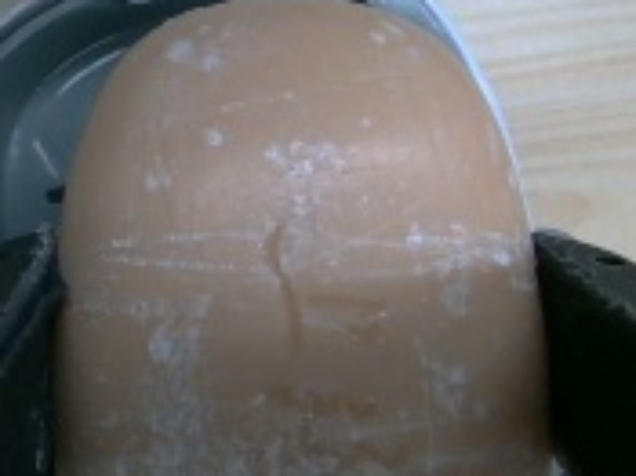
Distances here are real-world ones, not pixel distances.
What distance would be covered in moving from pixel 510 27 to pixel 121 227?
0.455ft

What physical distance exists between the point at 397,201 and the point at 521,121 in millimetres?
118

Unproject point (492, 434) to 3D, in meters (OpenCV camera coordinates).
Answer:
(0.017, 0.019, 0.079)

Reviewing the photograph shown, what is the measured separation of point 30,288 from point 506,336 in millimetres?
48

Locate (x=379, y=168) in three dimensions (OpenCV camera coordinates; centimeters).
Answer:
(0.6, -0.7, 7.9)

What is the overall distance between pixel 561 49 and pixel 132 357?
0.152 m

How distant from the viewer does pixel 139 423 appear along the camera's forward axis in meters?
0.074

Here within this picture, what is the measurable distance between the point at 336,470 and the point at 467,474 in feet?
0.043

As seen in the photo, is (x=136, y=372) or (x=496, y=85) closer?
(x=136, y=372)

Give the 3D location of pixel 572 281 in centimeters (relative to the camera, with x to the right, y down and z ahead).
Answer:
(2.7, 0.5, 8.8)

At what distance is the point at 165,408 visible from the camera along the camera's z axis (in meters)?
0.074

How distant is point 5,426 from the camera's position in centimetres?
6.9

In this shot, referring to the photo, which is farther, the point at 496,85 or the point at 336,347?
the point at 496,85

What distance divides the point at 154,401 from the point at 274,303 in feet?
0.048

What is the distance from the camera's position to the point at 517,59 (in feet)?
0.621

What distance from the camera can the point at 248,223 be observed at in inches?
2.96

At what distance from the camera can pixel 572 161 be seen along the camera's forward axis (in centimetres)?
19.1

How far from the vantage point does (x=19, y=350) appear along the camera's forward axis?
0.071 m

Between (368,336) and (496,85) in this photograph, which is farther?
(496,85)

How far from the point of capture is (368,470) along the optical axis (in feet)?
0.246

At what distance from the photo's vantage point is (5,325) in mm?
71
